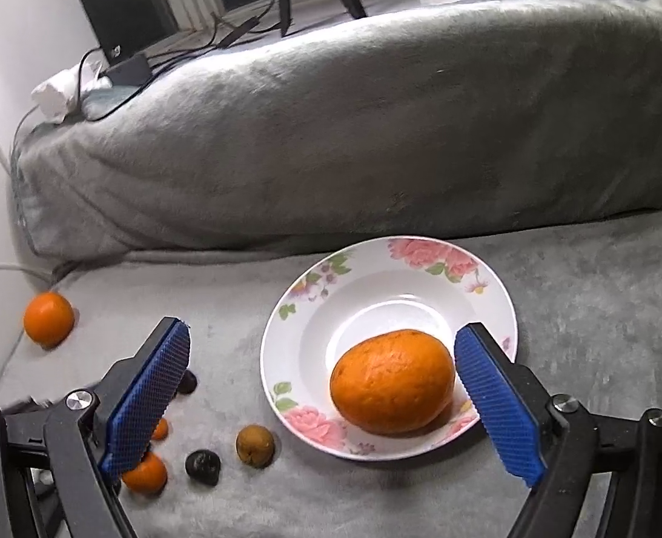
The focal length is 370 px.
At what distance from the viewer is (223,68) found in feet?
0.85

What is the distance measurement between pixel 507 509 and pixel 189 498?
0.21 metres

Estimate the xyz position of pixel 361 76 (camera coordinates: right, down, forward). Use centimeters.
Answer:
(2.2, -13.4, 23.6)

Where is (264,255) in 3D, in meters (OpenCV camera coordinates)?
(-0.070, -0.014, 0.391)

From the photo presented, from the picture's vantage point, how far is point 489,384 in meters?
0.09

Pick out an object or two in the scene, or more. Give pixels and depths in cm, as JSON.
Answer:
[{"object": "black adapter", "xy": [129, 69], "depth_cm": 36.7}, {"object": "big bolster-like hump", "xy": [353, 126], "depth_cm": 26.3}, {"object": "grey fleece blanket", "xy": [377, 526], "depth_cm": 18.6}]

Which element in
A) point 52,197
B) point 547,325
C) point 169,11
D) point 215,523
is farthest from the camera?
point 169,11

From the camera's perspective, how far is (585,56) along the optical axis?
18.9cm

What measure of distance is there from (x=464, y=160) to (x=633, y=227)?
0.602 ft

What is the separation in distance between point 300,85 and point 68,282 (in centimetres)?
46.1

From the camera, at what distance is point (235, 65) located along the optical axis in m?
0.26

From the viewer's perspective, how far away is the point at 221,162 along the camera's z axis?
0.970 ft

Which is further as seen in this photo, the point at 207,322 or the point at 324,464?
the point at 207,322

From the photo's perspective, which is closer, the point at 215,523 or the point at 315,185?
the point at 215,523

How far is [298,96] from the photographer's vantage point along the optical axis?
252 millimetres

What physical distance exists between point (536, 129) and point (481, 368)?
0.23 metres

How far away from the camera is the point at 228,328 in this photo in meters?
0.33

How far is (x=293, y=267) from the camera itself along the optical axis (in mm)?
364
